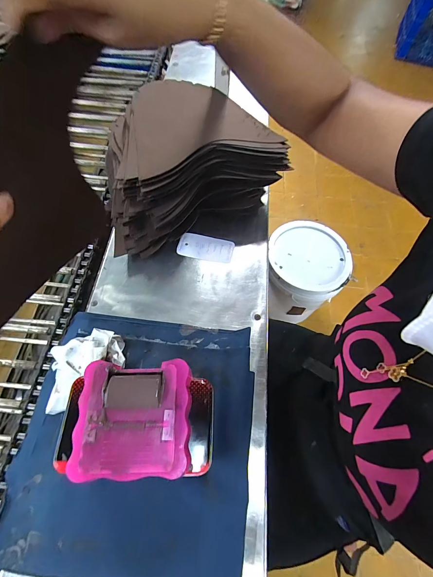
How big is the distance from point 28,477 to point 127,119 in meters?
0.569

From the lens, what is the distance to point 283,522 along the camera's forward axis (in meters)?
0.451

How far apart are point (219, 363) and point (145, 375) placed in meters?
0.149

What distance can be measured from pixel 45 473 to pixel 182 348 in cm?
22.5

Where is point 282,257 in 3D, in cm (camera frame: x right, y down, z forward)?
(23.8, -11.2, 100.4)

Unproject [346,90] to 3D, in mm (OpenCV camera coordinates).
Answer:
(139, -212, 300)

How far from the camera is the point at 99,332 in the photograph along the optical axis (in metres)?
0.404

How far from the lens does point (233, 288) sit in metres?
0.491

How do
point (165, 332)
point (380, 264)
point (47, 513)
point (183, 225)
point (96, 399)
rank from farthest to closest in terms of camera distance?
point (380, 264) > point (183, 225) > point (165, 332) > point (47, 513) > point (96, 399)

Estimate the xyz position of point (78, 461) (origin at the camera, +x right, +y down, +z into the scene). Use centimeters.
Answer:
(-12.5, 15.7, 25.4)

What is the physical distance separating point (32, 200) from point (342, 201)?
5.345ft

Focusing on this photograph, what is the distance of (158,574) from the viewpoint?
30.5 centimetres

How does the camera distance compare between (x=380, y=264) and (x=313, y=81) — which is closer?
(x=313, y=81)

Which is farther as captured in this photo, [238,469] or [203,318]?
[203,318]

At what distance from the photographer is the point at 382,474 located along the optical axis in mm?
228

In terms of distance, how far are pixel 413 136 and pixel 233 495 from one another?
426 mm

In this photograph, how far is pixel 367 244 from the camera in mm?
1500

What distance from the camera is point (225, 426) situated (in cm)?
38.0

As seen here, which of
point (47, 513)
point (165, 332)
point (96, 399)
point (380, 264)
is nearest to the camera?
point (96, 399)

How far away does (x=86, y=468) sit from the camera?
25.2 centimetres

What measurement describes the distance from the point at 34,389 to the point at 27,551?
0.623 ft

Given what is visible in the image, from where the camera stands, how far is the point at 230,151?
47.7 cm

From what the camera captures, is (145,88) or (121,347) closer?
(121,347)
